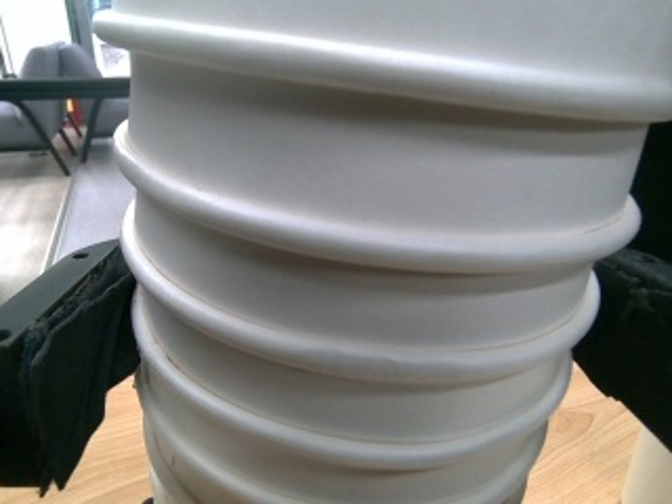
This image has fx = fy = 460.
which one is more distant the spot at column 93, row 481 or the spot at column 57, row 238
The spot at column 57, row 238.
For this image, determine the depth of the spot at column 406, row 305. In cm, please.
4.8 centimeters.
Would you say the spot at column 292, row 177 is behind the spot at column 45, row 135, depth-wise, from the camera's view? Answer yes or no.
No.
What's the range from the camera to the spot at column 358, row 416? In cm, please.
5.3 centimeters.
